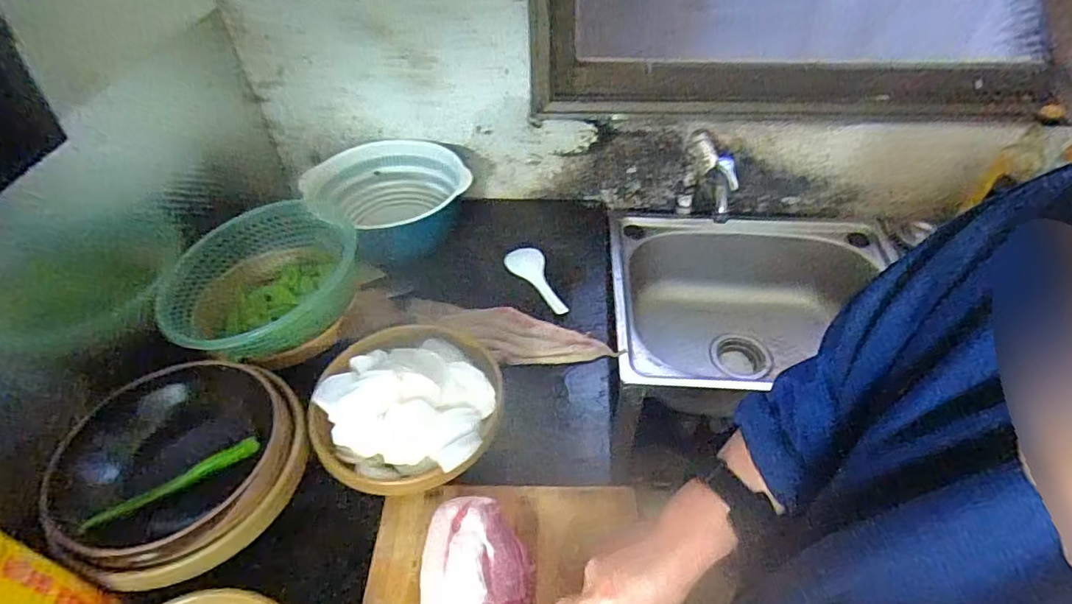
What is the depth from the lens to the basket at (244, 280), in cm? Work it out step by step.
Opposite edges: (156, 326), (357, 234)
True size parallel to the image plane ≈ 30.7 cm
Size in pixels = √((357 - 156)² + (326 - 234)²) = 221 px
Focal length ≈ 550 px
Depth = focal length · true size / size in pixels = 550 · 30.7 / 221 = 76.4 cm
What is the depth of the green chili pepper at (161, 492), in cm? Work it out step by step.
Opposite edges: (77, 533), (258, 441)
True size parallel to the image plane ≈ 21.7 cm
Size in pixels = √((258 - 77)² + (533 - 441)²) = 203 px
Depth = focal length · true size / size in pixels = 550 · 21.7 / 203 = 58.8 cm
